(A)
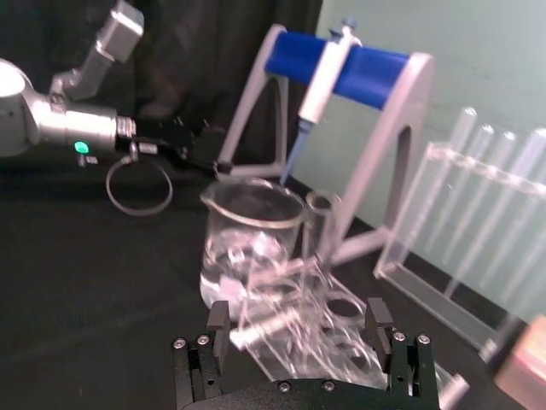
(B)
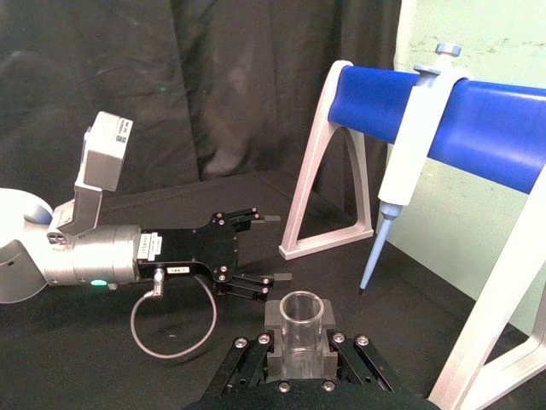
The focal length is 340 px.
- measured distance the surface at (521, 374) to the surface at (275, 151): 23.9 inches.
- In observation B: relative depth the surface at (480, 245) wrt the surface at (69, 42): 5.3 inches.
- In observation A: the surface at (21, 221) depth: 15.8 inches.
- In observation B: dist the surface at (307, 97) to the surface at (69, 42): 18.5 inches.
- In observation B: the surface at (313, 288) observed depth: 17.8 inches.
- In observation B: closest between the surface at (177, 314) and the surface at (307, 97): The surface at (177, 314).
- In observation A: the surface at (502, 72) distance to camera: 25.3 inches.
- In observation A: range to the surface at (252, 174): 26.2 inches.
